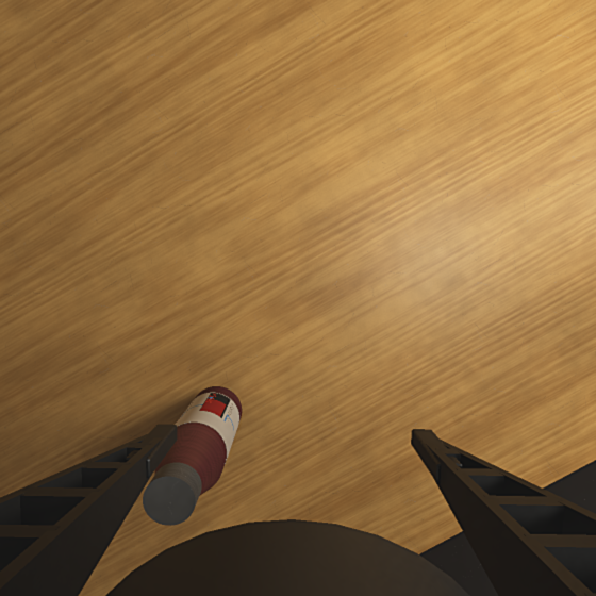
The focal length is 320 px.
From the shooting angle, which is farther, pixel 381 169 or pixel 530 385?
pixel 530 385

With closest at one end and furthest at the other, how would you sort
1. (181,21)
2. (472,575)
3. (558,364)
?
(181,21) < (558,364) < (472,575)

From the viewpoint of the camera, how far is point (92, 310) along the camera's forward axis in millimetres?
288

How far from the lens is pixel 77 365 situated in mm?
292

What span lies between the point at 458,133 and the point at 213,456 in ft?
1.057

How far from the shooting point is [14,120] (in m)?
0.272

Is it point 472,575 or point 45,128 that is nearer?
point 45,128

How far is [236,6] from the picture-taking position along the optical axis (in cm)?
26.6

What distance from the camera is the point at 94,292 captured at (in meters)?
0.286

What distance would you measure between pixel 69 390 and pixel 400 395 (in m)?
0.306

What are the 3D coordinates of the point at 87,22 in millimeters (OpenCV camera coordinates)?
(-174, -228, 266)

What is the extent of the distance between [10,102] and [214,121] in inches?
6.75

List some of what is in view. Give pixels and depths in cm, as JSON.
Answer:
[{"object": "bottle", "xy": [194, 456], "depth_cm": 20.2}]

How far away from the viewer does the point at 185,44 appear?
0.268 metres

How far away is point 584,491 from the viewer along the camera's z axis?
56.0 cm

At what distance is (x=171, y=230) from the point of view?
28.3cm

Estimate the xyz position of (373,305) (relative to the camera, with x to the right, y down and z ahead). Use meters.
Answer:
(0.068, 0.007, 0.292)

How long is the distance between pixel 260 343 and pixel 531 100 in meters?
0.318
